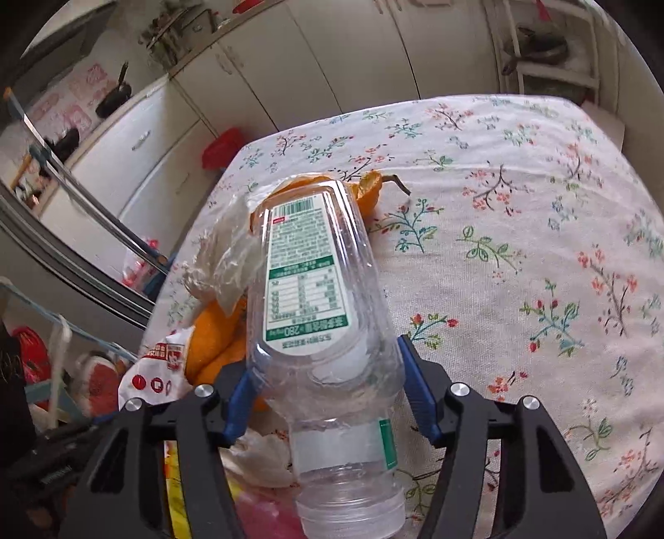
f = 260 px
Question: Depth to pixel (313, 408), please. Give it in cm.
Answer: about 7.7 cm

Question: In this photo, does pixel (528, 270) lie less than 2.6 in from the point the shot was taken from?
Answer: no

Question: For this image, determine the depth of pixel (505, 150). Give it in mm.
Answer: about 157 mm

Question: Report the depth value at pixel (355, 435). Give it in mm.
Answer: about 72 mm

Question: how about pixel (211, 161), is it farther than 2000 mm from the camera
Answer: no

